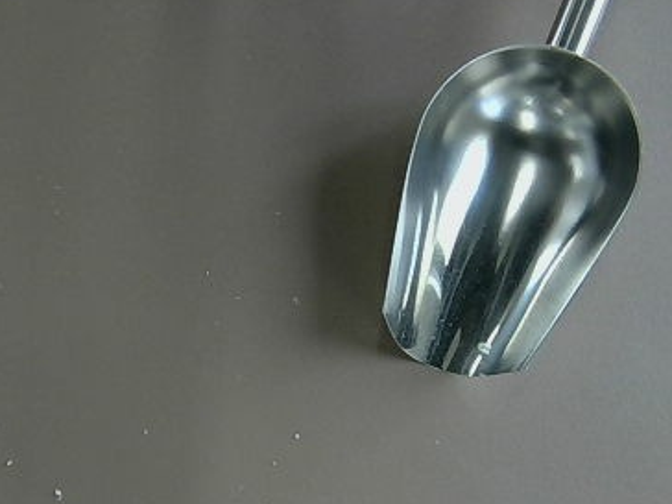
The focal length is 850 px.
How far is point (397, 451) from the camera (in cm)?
40.0
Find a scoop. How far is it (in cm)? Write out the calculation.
Pixel: (519, 185)
Edge pixels: (440, 89), (637, 133)
Apparent size = √((637 - 440)² + (133 - 89)²) = 202 px
Physical size ≈ 8.7 cm
Distance from the camera = focal length × physical size / apparent size = 850 × 8.7 / 202 = 36.6 cm
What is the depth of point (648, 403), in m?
0.403
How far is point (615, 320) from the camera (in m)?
0.407
